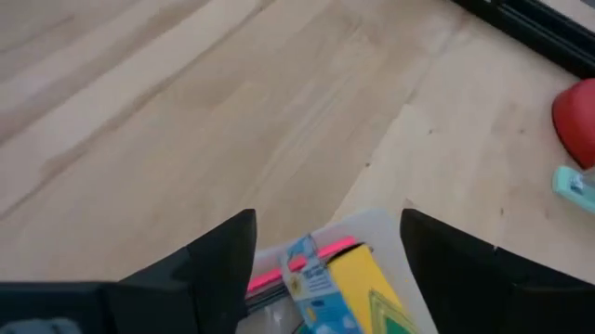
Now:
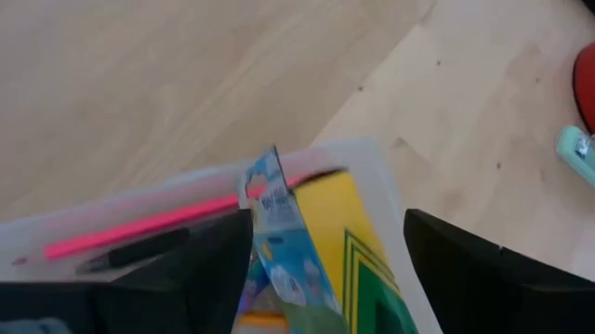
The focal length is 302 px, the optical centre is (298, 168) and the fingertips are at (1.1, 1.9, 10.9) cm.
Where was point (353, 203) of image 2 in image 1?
[374, 270]
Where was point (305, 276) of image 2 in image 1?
[344, 329]
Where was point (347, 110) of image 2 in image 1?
[359, 184]
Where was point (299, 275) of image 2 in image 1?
[340, 329]
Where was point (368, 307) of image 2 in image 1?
out of view
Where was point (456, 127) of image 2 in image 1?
[456, 183]
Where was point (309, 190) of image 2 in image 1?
[339, 263]
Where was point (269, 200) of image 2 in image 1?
[308, 273]
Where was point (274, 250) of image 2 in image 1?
[317, 311]
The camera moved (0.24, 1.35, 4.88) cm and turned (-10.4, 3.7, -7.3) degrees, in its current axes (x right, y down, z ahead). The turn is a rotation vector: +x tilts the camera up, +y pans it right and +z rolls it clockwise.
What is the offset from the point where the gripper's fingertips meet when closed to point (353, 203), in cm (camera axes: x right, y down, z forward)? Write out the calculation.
In image 1: (374, 270)
Lens distortion: small, but the parallax is too slight for a reliable depth
Estimated depth ≈ 11.1 cm
Right of the camera = (x - centre x) × depth / focal length = (353 - 298) × 11.1 / 302 = 2.0 cm
Down from the camera = (y - centre y) × depth / focal length = (203 - 168) × 11.1 / 302 = 1.3 cm
From the fingertips = (right, down, depth) - fingertips = (2.0, 1.3, 11.1) - (1.1, 1.9, 10.9) = (0.9, -0.6, 0.2) cm
Would closing now pinch that exact spot? yes
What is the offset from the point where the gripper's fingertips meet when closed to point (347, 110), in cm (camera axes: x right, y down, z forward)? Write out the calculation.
In image 1: (359, 184)
Lens distortion: small
Corrected for the turn = (359, 184) rotated by (10.4, -3.7, 7.3) degrees = (340, 136)
Shift in y = 136 - 110 = 26 px
Pixels from centre = 136 - 168 = -32 px
Depth = (focal length × move down - pixels from centre × move ahead) / shift = (302 × 1.35 - (-32) × 4.88) / 26 = (407.7 - (-156.16)) / 26 = 563.86 / 26 = 21.7 cm
Right of the camera = (x - centre x) × depth / focal length = (347 - 298) × 21.7 / 302 = 3.5 cm
Down from the camera = (y - centre y) × depth / focal length = (110 - 168) × 21.7 / 302 = -4.2 cm
From the fingertips = (right, down, depth) - fingertips = (3.5, -4.2, 21.7) - (1.1, 1.9, 10.9) = (2.4, -6.1, 10.8) cm
Would closing now pinch that exact spot? no
